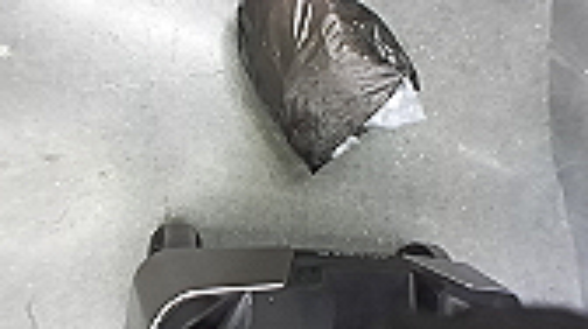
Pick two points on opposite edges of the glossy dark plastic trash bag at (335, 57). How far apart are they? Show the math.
Physical size: about 24.3 cm
Endpoints: (259, 97), (387, 31)
Apparent size = sqrt((387 - 259)^2 + (97 - 31)^2) = 144 px
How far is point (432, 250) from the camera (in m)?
0.755
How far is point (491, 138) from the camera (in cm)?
98.7
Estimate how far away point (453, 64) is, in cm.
89.5
